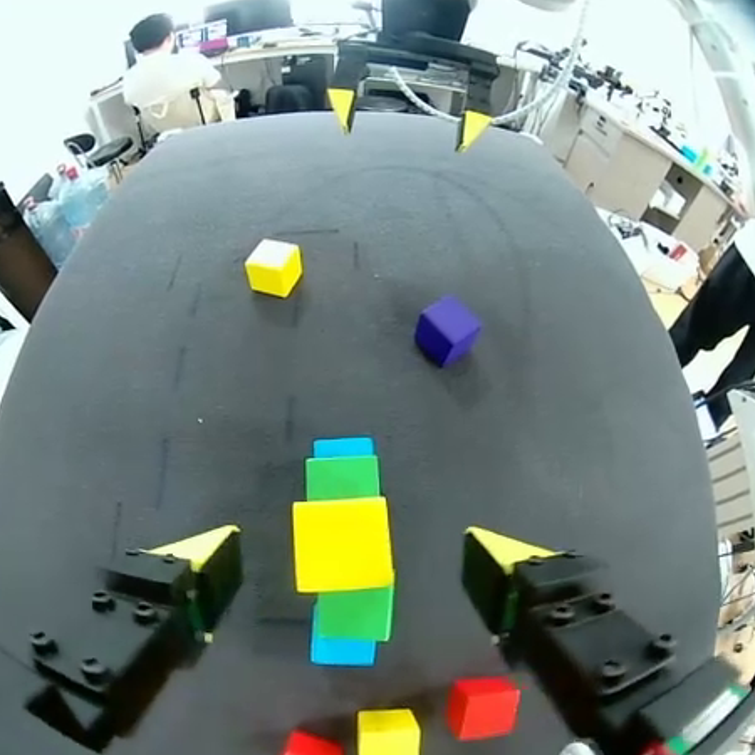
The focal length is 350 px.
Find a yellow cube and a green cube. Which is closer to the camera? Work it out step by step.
Yellow cube: pixel (343, 552), depth ≈ 11.8 cm
Green cube: pixel (351, 477), depth ≈ 14.6 cm
Comparison: 11.8 < 14.6
Closer: yellow cube
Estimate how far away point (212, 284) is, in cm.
27.0
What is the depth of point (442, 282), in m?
0.272
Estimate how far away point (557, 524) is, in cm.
19.2
